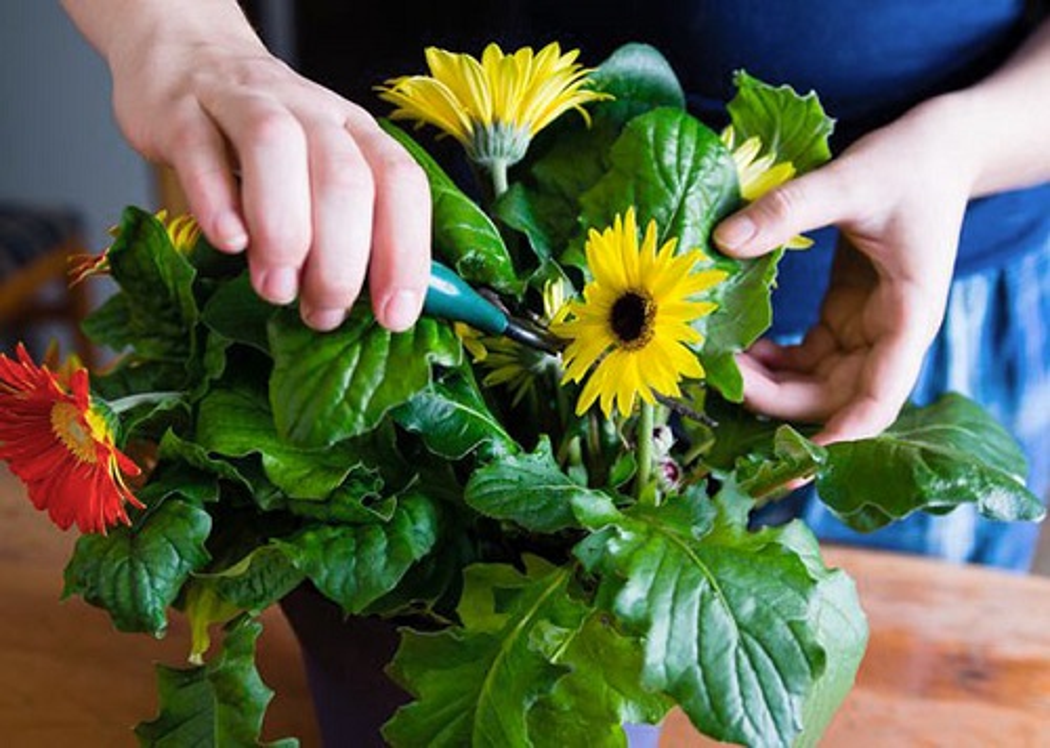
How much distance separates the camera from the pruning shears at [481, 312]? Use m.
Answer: ~0.750 m.
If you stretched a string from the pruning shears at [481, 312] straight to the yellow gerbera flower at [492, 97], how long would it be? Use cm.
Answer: ~9.3 cm.
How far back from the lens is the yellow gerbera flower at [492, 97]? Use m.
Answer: ~0.790 m.
